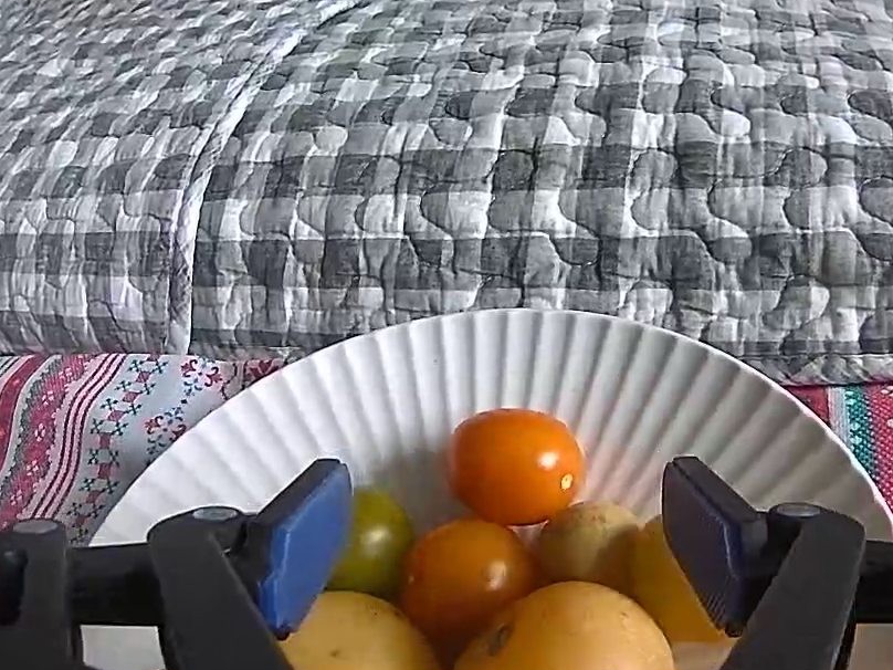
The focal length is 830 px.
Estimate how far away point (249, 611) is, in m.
0.072
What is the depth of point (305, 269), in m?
0.292
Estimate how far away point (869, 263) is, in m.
0.230
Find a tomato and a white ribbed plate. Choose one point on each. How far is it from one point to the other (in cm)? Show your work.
Tomato: pixel (515, 462), depth ≈ 19.5 cm
White ribbed plate: pixel (644, 398), depth ≈ 21.4 cm
Gap across the image ≈ 3.7 cm
Depth gap = 21.4 − 19.5 = 1.9 cm
Total distance = √(gap across the image² + depth gap²) = √(3.7² + 1.9²) = 4.2 cm
